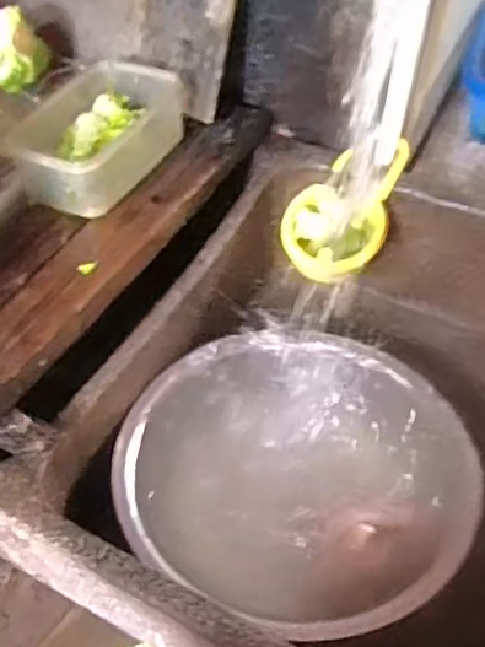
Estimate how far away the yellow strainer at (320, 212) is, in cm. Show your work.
Edge pixels: (287, 259), (409, 146)
Physical size: about 19.0 cm
Size in the image = sqrt((409 - 287)^2 + (259 - 146)^2) = 166 px
Focal length: about 730 px
Distance from the camera = focal length * physical size / size in the image = 730 * 19.0 / 166 = 83.6 cm
